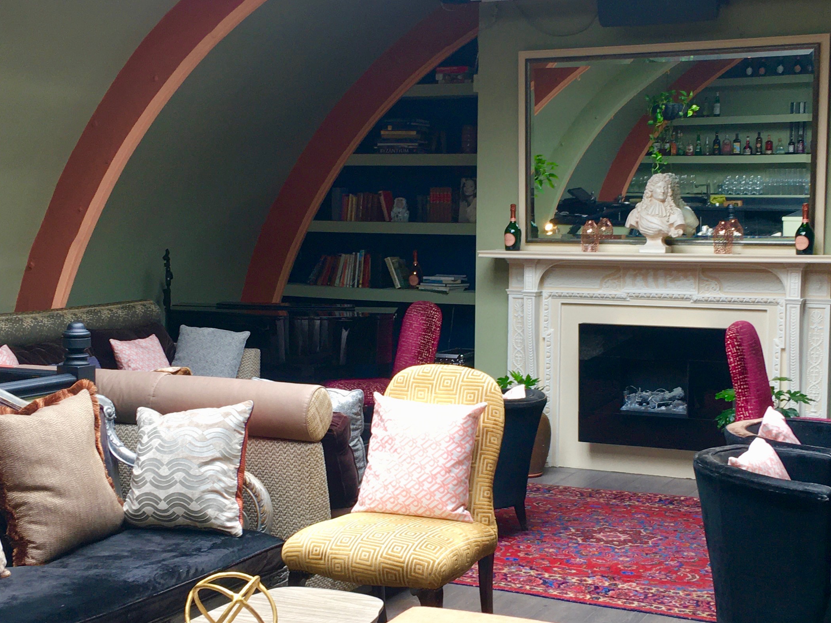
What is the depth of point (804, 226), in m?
7.386
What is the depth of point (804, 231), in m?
7.386
